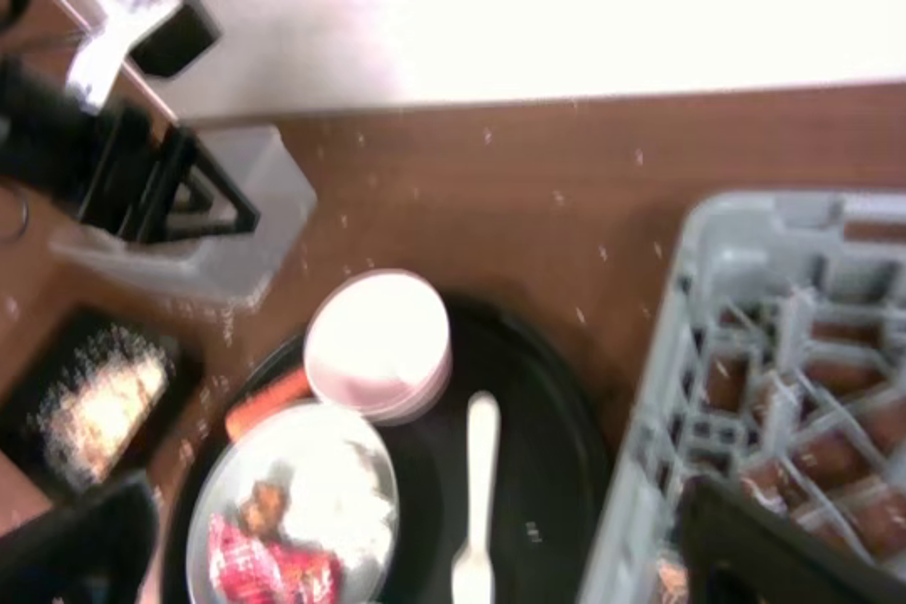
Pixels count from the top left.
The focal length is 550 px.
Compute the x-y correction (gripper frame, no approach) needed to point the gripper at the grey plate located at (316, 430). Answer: Left by 8.0 centimeters and down by 21.6 centimeters.
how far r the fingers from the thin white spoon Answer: 28.2 centimeters.
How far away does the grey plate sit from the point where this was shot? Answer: 45.6 centimeters.
